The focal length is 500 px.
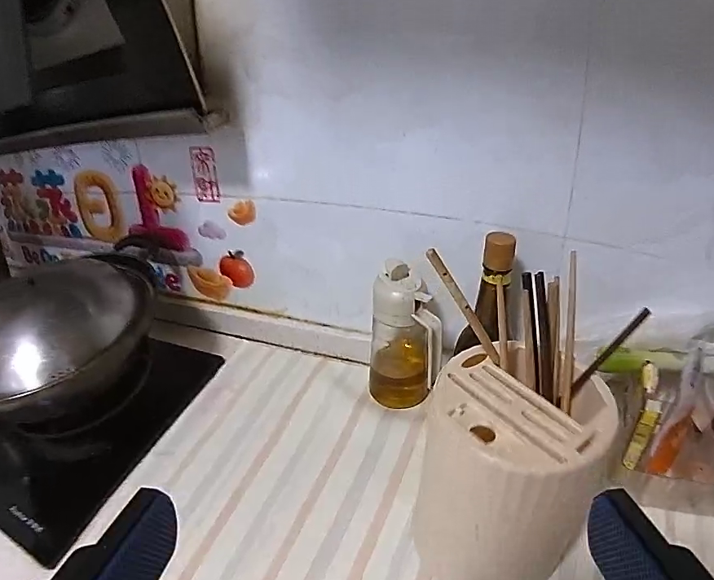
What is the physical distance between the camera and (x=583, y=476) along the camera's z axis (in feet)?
1.027

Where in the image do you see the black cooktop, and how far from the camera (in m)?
(67,462), 0.562 m

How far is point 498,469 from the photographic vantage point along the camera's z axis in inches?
12.45

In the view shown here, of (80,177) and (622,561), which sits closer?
(622,561)

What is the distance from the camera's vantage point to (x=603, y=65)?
41.9 cm

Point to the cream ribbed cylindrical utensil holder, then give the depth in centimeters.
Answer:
(511,486), 31.5 centimeters

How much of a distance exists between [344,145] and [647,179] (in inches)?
13.65

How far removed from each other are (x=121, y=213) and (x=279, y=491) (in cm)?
54.5

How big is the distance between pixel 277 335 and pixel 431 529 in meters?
0.431

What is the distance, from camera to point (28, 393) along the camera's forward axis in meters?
0.457

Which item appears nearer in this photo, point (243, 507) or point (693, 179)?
point (693, 179)

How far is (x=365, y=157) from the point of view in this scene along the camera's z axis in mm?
576

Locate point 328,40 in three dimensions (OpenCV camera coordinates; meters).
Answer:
(-0.034, -0.285, 0.515)

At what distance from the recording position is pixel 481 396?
0.373 meters

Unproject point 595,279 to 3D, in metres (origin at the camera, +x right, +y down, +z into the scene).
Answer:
(0.278, -0.017, 0.537)

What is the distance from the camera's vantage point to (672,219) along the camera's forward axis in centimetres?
46.4

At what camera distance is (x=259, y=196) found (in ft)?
2.180

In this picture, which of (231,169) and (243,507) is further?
(231,169)

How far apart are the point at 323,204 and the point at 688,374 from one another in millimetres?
476

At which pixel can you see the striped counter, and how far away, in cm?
[295,486], 54.2 cm
